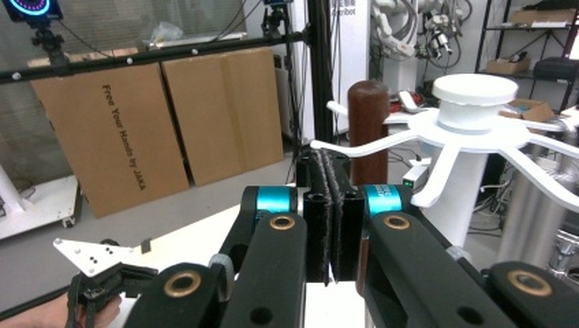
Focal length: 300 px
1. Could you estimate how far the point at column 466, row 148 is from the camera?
About 9.6 centimetres from the camera.
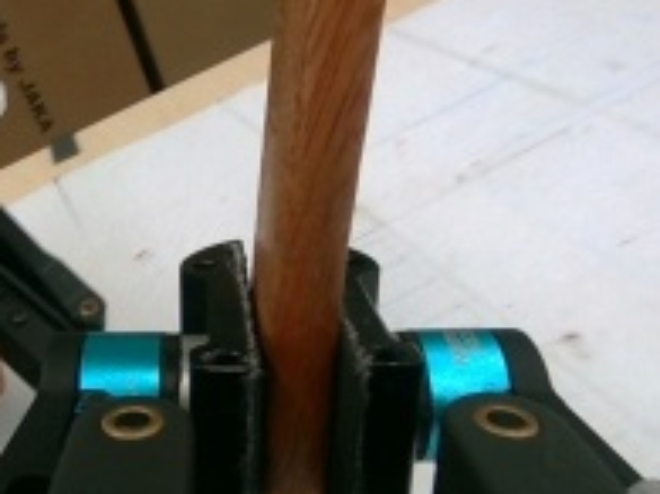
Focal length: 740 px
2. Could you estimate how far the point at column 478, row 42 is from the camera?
About 48.5 centimetres from the camera.
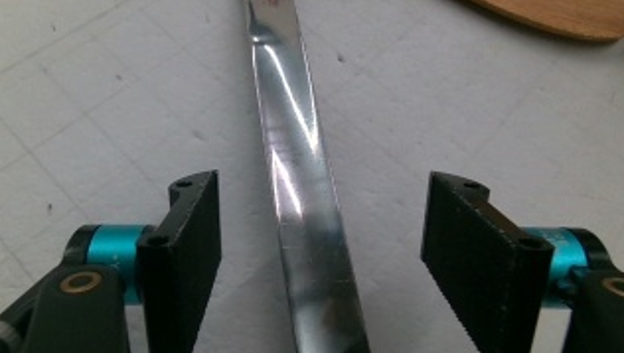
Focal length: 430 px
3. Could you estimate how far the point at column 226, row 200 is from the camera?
About 12.3 centimetres from the camera.
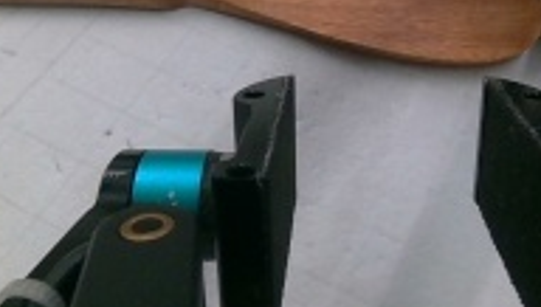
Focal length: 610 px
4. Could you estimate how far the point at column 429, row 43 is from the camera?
About 20.2 centimetres from the camera.
